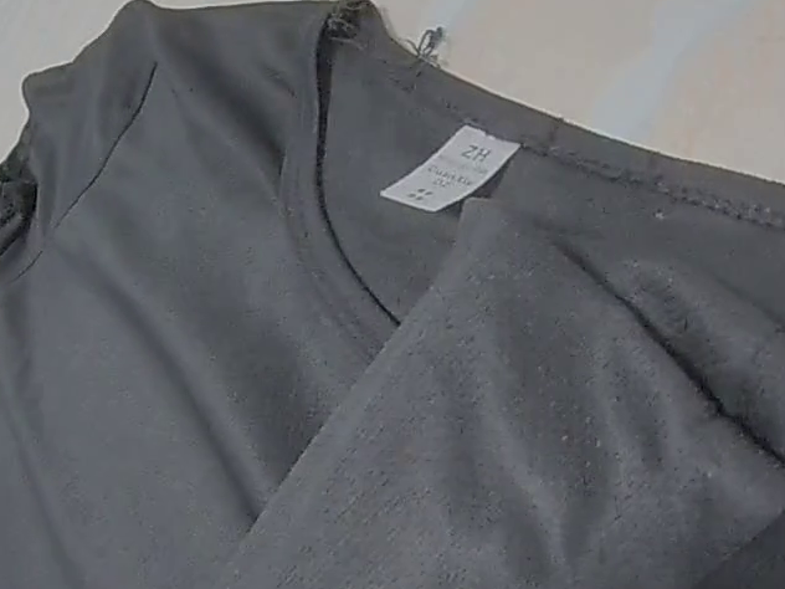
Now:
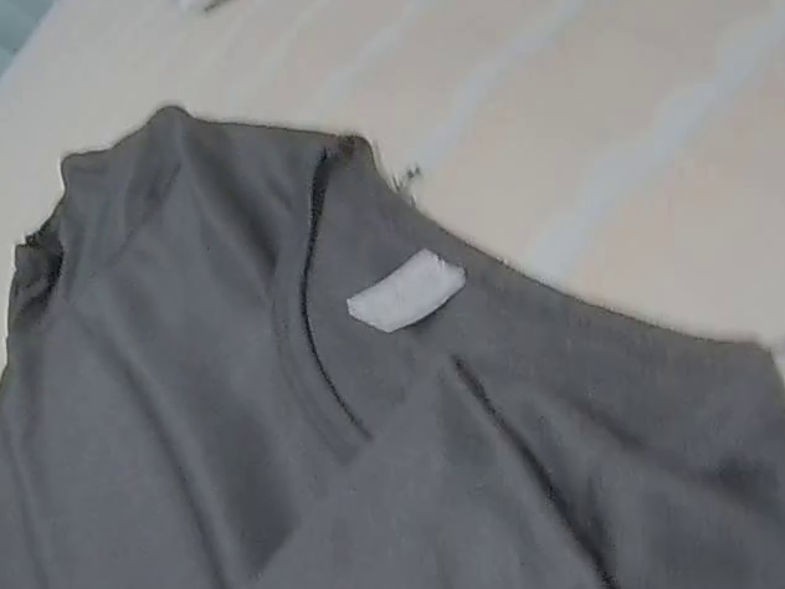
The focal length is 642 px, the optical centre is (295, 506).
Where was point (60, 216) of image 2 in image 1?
[27, 143]
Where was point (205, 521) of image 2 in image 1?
[233, 459]
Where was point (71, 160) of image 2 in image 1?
[31, 82]
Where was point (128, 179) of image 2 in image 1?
[98, 90]
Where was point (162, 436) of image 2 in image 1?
[171, 367]
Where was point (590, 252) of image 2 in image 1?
[672, 105]
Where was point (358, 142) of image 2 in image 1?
[362, 7]
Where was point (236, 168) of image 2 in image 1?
[222, 59]
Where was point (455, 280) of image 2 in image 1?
[506, 150]
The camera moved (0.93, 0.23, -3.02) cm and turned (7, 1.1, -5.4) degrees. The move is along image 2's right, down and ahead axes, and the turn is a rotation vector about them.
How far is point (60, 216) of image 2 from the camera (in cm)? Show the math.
Match in image 1: (27, 143)
Lens distortion: too large to triangulate
Estimated depth ≈ 40.3 cm
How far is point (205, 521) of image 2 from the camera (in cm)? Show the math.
Match in image 1: (233, 459)
Lens distortion: small
Corrected for the turn = (233, 459) rotated by (-7, -1.1, 5.4) degrees = (222, 531)
Disparity in x = 222 - 205 = 17 px
Pixels from centre = 222 - 295 = -73 px
Depth = (focal length · move right - pixels from centre · move ahead) / disparity = (642 · 0.93 - (-73) · (-3.02)) / 17 = (597.06 - 220.46) / 17 = 376.6 / 17 = 22.2 cm
